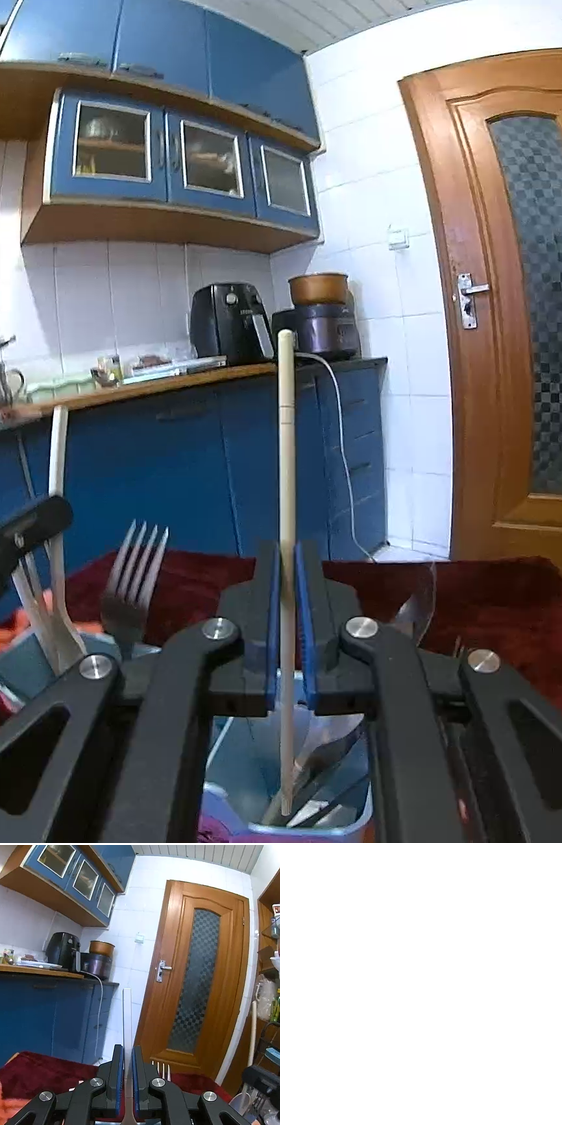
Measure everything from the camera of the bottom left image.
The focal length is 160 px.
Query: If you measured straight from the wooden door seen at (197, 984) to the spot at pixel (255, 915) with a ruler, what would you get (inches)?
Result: About 37.9 inches.
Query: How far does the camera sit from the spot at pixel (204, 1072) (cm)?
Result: About 127.8 centimeters.
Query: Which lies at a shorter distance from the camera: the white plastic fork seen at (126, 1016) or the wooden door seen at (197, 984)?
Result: The white plastic fork.
